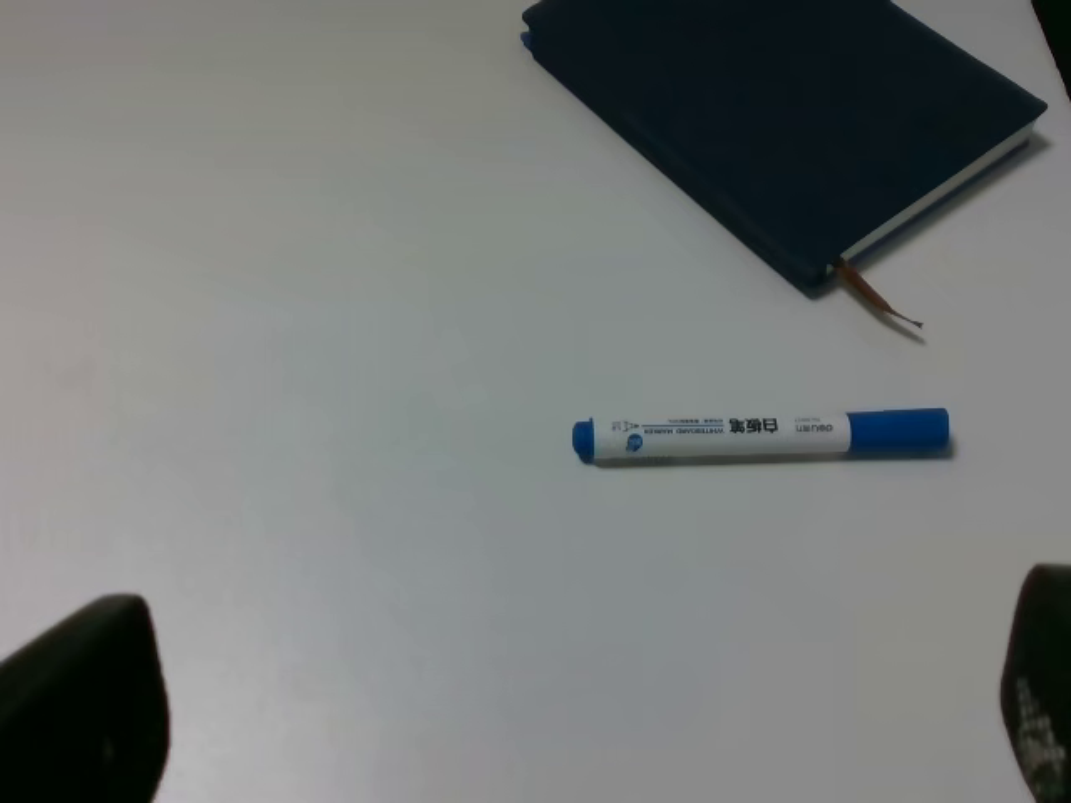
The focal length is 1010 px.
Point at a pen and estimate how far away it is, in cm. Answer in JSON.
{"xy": [891, 430], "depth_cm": 38.6}
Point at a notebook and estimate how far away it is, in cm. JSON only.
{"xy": [815, 124], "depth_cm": 47.1}
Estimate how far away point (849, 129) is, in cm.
46.9
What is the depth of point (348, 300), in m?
0.44
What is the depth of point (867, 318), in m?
0.43
